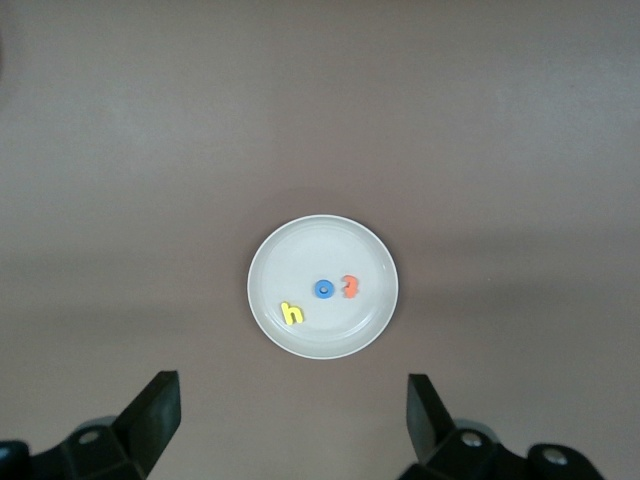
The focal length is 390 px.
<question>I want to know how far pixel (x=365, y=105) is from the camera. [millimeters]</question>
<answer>About 489mm.</answer>
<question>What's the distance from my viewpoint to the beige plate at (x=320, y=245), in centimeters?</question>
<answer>About 52.1cm.</answer>
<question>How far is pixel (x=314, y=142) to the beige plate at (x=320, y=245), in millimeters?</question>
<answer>About 135mm.</answer>
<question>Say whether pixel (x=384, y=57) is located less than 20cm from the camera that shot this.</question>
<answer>Nope.</answer>
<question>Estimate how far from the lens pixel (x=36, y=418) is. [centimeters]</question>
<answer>About 58.0cm.</answer>
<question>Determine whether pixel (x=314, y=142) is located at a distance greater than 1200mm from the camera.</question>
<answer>Nope.</answer>
